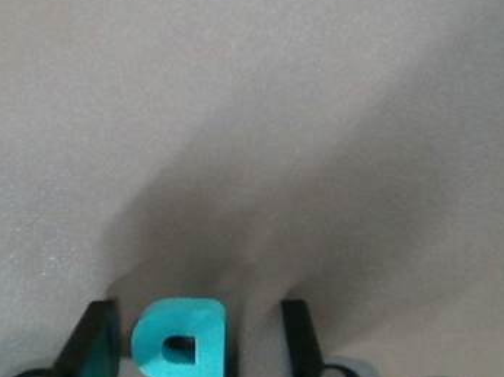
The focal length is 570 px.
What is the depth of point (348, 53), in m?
0.148
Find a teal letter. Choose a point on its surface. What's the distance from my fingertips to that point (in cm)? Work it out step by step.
Where the fingertips would meet: pixel (197, 325), depth: about 16.4 cm
Teal letter: pixel (178, 373), depth: about 15.0 cm
Forward = object depth - fingertip depth = 15.0 - 16.4 = -1.4 cm
Right of the fingertips: about -0.4 cm
Down from the fingertips: about 0.8 cm
Total distance = sqrt(forward^2 + right^2 + down^2) = sqrt((-1.4)^2 + (-0.4)^2 + 0.8^2) = 1.7 cm
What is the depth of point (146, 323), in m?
0.150
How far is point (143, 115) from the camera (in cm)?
15.3
